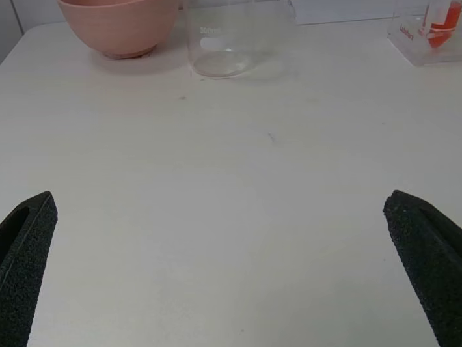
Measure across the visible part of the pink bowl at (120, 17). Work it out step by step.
Physical size ≈ 12.2 cm
Opposite edges: (67, 22), (174, 22)
Apparent size = 174 − 67 = 107 px
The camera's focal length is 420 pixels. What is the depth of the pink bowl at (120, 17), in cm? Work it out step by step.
Distance from the camera = focal length × physical size / apparent size = 420 × 12.2 / 107 = 47.9 cm
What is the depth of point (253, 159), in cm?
34.3
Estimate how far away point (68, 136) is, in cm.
39.7
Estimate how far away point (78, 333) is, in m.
0.247
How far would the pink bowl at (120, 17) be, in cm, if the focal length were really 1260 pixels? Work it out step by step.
Distance from the camera = focal length × physical size / apparent size = 1260 × 12.2 / 107 = 143.7 cm
